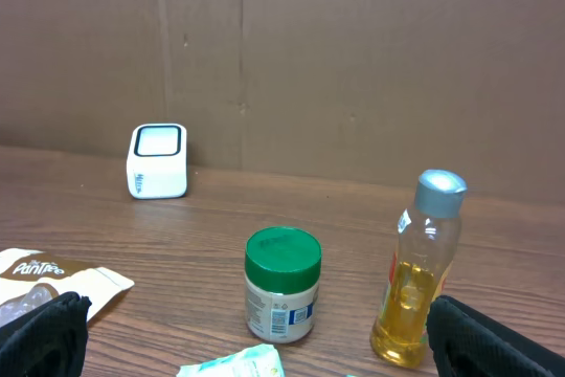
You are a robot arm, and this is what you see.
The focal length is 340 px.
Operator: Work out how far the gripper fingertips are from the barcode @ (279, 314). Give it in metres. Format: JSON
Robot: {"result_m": 0.198}
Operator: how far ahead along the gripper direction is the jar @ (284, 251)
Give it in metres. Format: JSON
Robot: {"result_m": 0.165}
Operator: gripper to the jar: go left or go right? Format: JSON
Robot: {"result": "right"}
